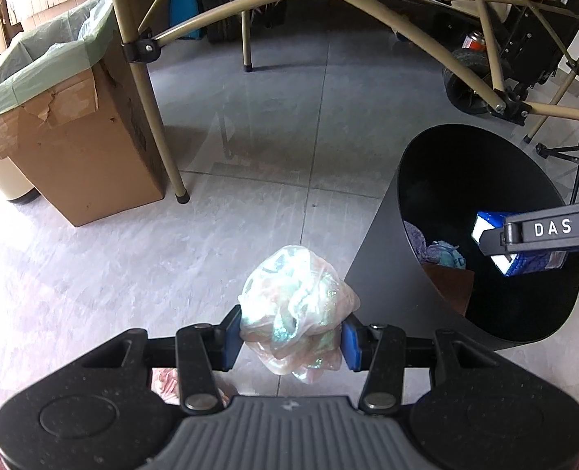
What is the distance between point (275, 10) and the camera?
1.954 ft

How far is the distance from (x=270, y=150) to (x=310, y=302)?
1.660 ft

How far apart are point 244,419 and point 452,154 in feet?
1.090

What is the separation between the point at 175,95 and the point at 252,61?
236 millimetres

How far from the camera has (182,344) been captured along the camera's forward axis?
0.086m

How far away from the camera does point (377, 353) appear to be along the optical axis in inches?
3.19

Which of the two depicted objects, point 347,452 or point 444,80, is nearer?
point 347,452

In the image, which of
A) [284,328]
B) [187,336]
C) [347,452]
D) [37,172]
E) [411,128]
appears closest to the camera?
[347,452]

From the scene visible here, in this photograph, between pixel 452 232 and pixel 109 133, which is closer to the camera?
pixel 109 133

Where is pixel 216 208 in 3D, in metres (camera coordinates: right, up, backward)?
(-0.128, 0.047, -0.526)

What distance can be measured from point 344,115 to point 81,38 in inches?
21.84

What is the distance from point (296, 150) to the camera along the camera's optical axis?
1.943 feet

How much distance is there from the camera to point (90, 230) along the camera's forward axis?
0.497m

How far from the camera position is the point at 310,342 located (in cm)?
12.6

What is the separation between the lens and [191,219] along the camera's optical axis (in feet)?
1.689

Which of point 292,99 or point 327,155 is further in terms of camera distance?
point 292,99

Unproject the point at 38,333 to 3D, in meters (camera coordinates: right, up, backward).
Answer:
(-0.465, -0.180, -0.400)

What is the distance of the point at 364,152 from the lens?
1.963 feet

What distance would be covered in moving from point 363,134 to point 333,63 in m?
0.296

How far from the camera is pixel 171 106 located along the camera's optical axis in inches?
25.65

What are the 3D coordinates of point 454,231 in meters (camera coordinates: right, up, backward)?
(0.250, 0.005, -0.417)

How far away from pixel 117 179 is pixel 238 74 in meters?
0.447

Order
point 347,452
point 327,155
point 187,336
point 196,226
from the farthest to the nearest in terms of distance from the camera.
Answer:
point 327,155 → point 196,226 → point 187,336 → point 347,452
